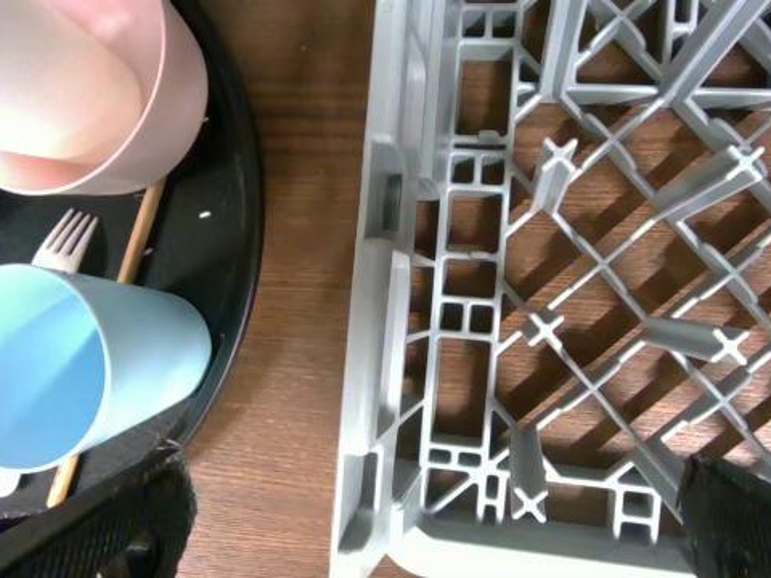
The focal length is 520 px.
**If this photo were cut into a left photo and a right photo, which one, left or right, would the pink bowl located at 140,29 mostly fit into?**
Left

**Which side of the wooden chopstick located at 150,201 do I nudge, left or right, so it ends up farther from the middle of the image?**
Right

